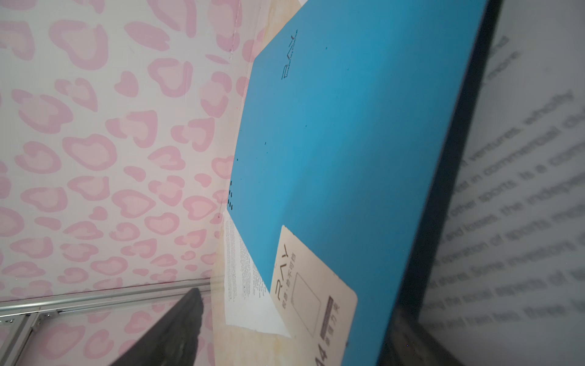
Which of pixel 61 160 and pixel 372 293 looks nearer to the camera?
pixel 372 293

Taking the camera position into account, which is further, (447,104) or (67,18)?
(67,18)

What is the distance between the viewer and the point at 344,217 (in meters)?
0.103

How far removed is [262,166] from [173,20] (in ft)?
0.837

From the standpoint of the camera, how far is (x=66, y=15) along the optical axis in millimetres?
263

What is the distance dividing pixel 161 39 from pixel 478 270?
40.8cm

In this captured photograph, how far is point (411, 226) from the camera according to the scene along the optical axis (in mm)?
73

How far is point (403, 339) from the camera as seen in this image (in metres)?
0.069

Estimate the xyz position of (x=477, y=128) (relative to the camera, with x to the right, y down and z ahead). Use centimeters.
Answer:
(6.7, -1.8, 7.1)

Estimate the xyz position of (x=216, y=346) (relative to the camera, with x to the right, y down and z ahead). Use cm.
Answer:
(-15.2, 33.9, 45.3)

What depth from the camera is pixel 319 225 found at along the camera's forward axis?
11.9 centimetres

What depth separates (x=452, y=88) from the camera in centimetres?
6.7

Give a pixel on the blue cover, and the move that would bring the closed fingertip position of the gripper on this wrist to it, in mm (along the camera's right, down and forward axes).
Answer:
(332, 159), offset (28, -64, 23)

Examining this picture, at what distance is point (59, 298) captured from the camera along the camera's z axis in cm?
49.7

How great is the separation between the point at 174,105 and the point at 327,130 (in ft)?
1.085

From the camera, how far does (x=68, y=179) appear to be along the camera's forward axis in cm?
37.1

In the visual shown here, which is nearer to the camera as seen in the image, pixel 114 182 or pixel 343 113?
pixel 343 113

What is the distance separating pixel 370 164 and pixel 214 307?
561 mm
